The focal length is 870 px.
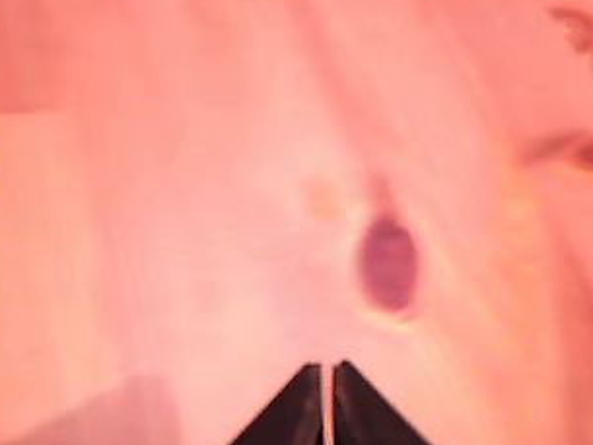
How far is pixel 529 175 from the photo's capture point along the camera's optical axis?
0.928 feet

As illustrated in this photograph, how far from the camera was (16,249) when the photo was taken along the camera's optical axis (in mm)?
234

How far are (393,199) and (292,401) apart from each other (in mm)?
158

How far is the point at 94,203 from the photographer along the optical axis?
0.248 m

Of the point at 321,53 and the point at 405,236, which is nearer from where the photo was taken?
the point at 405,236

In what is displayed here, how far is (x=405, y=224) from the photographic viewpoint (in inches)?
10.28

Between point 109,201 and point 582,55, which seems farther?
point 582,55

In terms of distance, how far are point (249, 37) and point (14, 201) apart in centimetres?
10.6

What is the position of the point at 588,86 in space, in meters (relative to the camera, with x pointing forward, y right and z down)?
(0.317, 0.105, -0.049)

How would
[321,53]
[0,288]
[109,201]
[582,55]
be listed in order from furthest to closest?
[582,55], [321,53], [109,201], [0,288]

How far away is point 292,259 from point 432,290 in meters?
0.040

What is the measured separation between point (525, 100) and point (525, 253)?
0.071 metres

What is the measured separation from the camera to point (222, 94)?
11.25 inches

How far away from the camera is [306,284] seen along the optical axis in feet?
0.792

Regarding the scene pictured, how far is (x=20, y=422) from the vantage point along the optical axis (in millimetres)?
204

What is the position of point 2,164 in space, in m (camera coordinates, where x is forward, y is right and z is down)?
(0.252, -0.085, -0.017)

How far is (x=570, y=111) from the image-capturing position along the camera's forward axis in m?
0.307

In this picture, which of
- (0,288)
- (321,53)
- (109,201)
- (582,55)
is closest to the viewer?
(0,288)

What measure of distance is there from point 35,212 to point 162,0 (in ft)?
0.348

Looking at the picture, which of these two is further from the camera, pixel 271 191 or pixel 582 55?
pixel 582 55

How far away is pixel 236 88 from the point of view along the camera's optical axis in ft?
0.945

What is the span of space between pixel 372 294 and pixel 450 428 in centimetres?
4.2

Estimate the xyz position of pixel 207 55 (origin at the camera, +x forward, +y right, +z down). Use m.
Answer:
(0.297, -0.030, -0.057)
